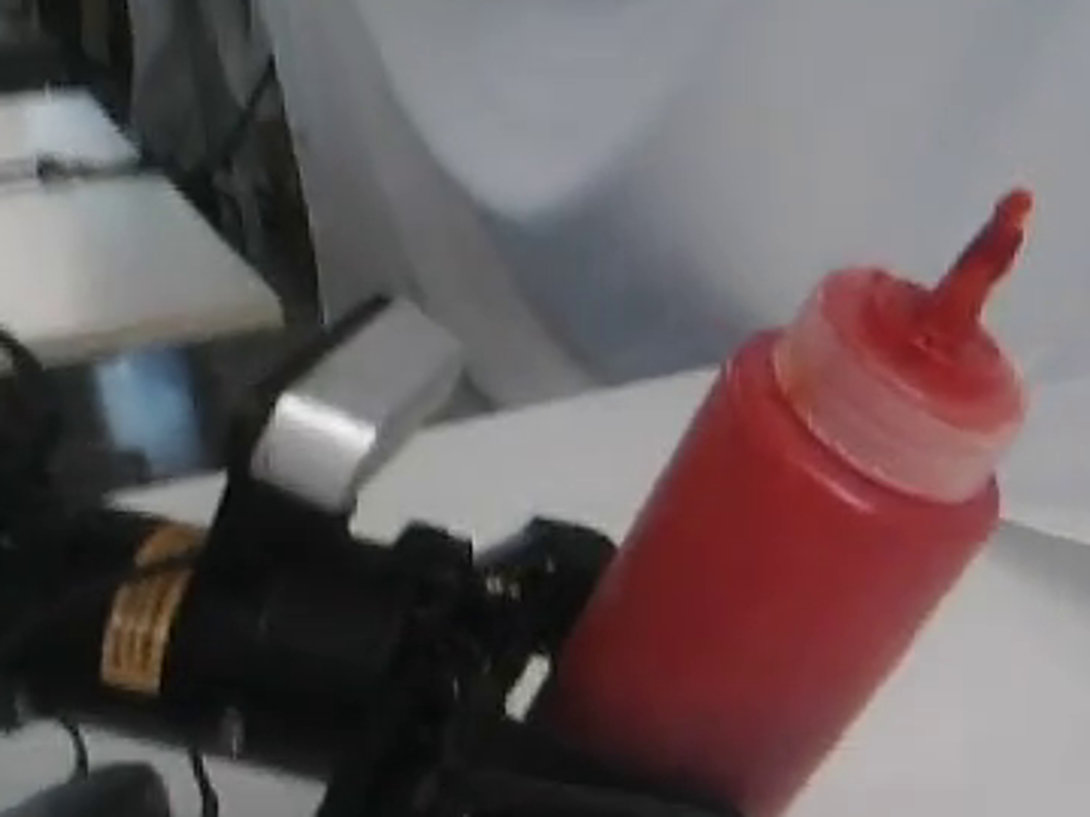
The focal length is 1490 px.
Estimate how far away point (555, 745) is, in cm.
33.5
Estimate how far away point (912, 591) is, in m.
0.310
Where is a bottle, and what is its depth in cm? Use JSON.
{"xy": [770, 624], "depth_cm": 31.0}
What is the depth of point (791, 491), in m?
0.294
